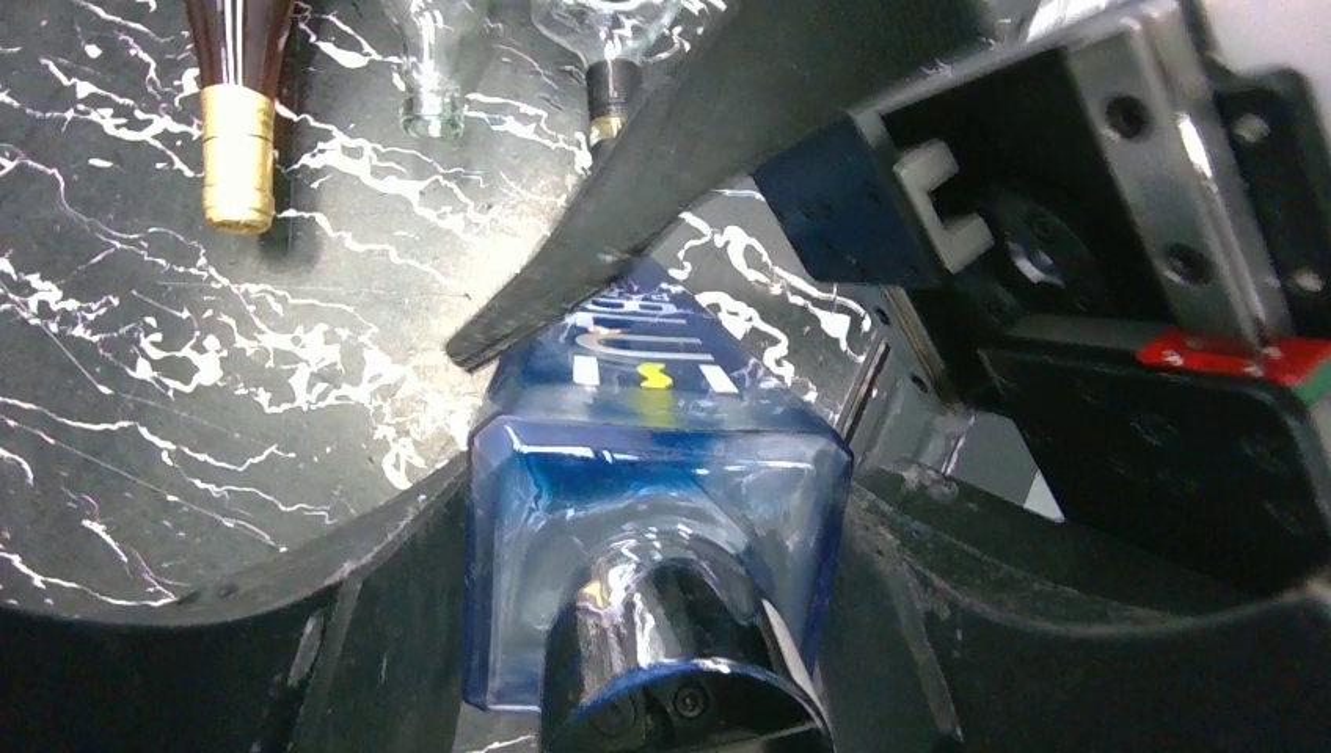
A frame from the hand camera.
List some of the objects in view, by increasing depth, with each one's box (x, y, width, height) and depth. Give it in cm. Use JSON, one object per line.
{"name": "brown bottle", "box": [187, 0, 107, 234], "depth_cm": 31.0}
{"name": "clear glass bottle", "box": [381, 0, 109, 140], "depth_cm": 32.7}

